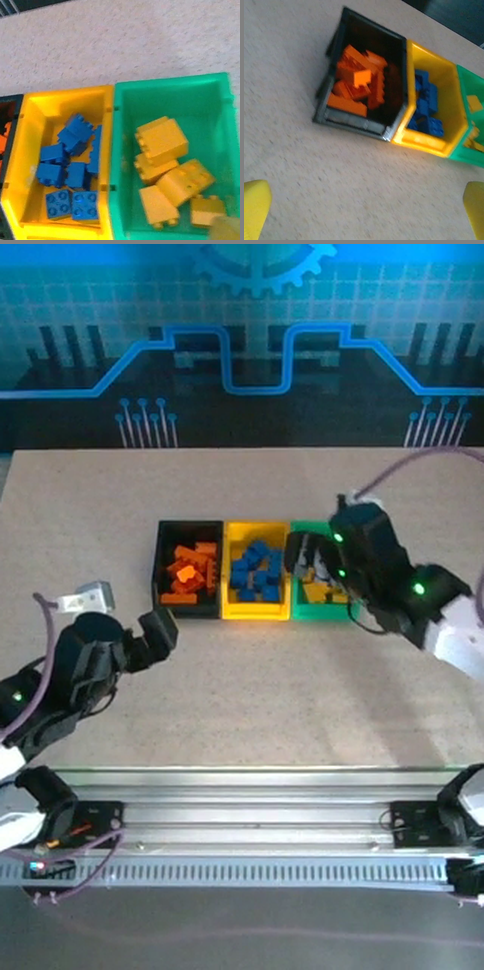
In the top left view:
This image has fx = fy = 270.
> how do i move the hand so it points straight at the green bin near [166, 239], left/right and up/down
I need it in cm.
right by 7.7 centimetres, then down by 13.6 centimetres
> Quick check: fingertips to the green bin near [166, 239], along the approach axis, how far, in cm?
about 11.8 centimetres
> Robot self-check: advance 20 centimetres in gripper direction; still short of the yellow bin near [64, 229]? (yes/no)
no
